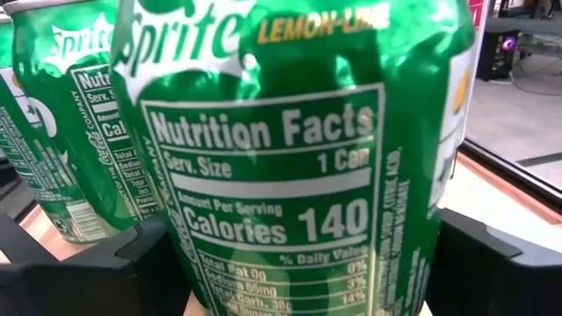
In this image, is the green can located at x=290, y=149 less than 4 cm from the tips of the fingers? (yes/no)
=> No.
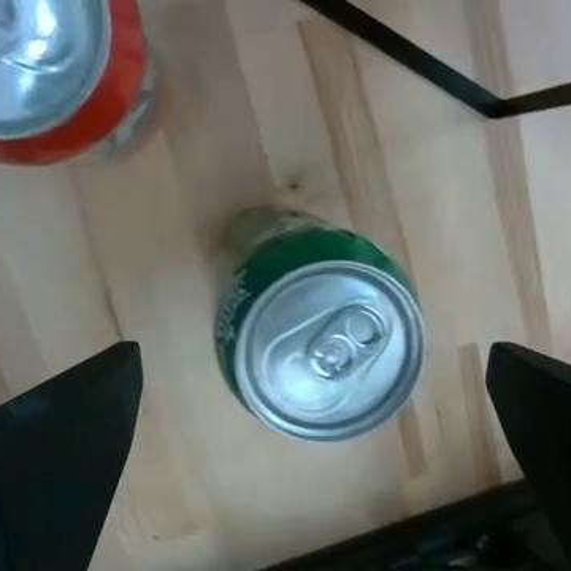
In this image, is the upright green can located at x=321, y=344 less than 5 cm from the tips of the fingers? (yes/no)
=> Yes.
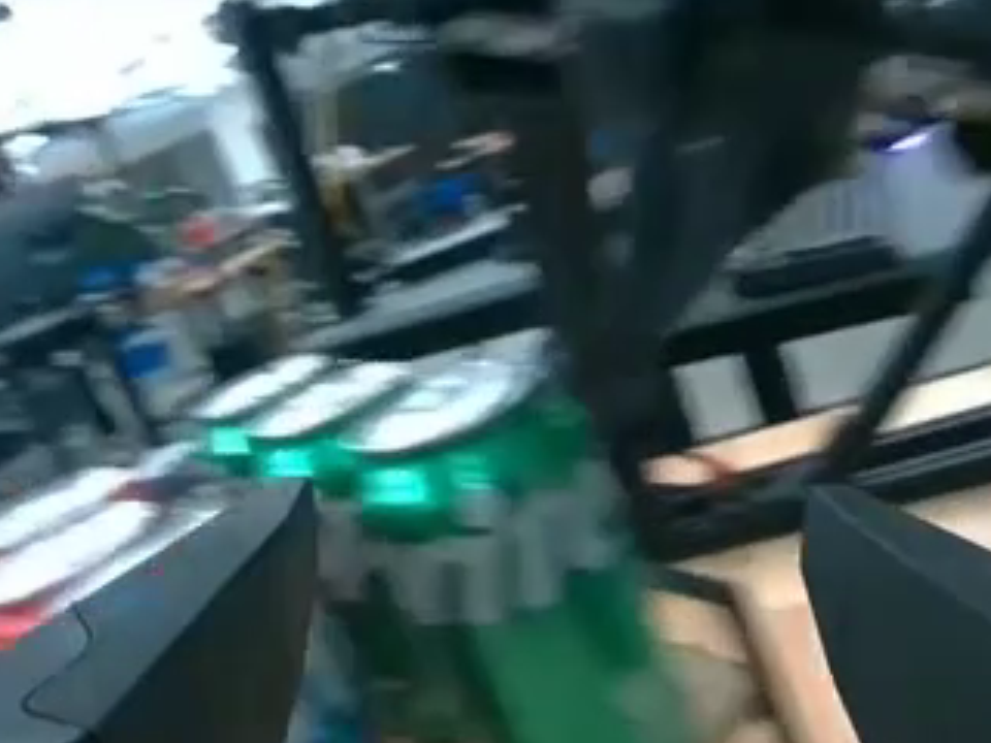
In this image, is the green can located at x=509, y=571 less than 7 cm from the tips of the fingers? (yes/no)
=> No.
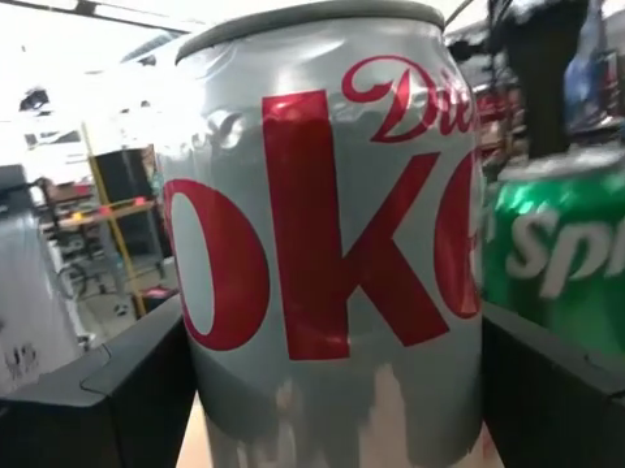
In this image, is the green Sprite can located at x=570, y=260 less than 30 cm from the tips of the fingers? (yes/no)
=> Yes.
